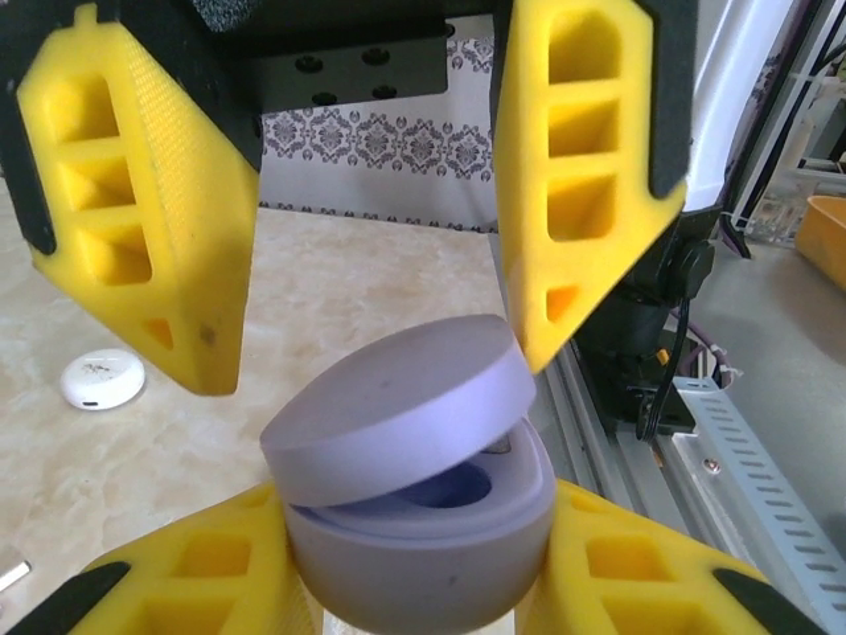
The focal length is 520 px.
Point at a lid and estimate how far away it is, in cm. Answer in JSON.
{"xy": [397, 404], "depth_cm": 6.1}
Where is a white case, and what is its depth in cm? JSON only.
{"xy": [102, 380], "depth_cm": 33.0}
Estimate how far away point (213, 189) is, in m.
0.106
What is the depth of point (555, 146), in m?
0.086
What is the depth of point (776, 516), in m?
0.323
